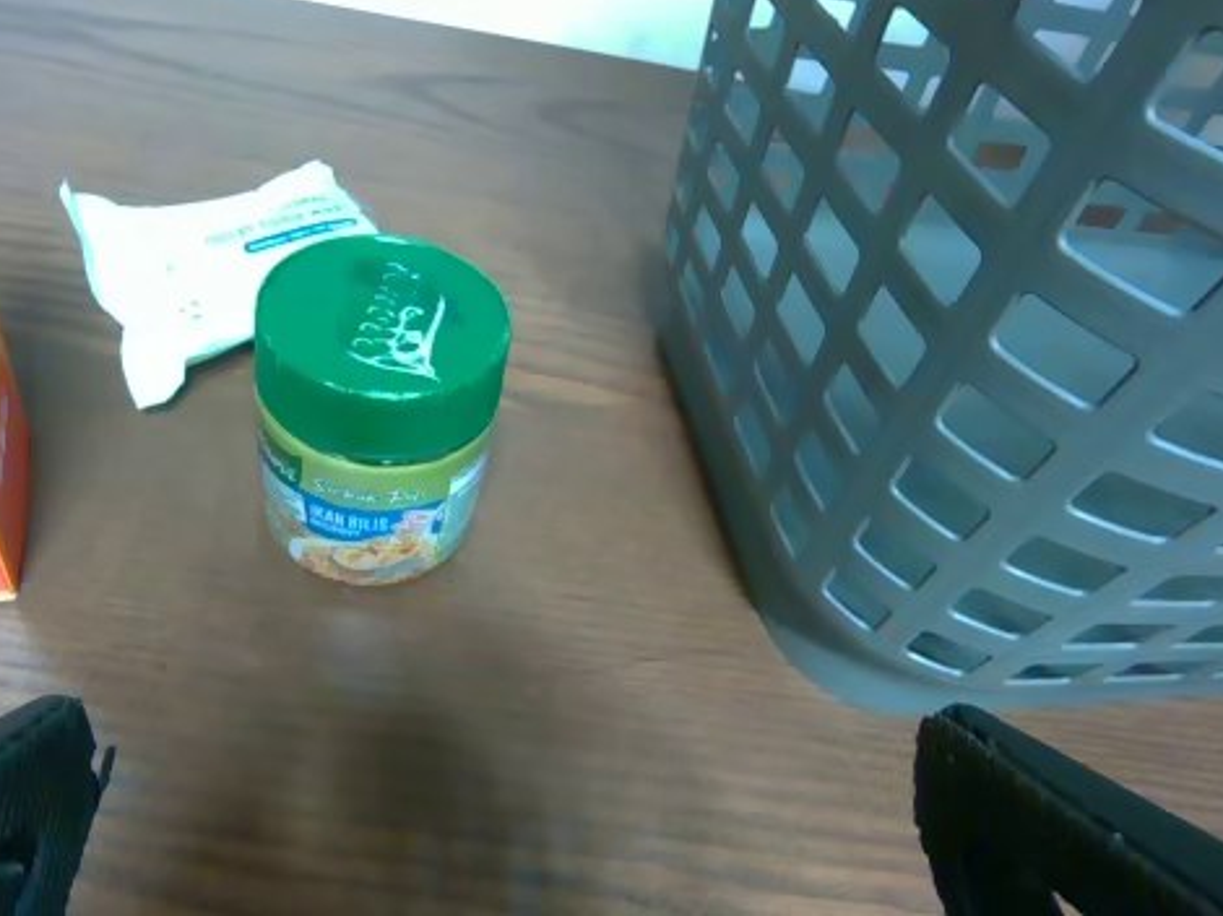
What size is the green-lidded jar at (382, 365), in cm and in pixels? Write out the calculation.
Physical size ≈ 9.9 cm
Edges: (382, 238), (382, 581)
Apparent size = 581 - 238 = 343 px
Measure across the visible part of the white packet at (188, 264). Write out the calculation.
Physical size ≈ 10.2 cm
Edges: (98, 298), (354, 202)
Apparent size = √((354 - 98)² + (298 - 202)²) = 273 px
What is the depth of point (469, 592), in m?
0.262
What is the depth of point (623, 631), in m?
0.261
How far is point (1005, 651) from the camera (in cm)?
21.7
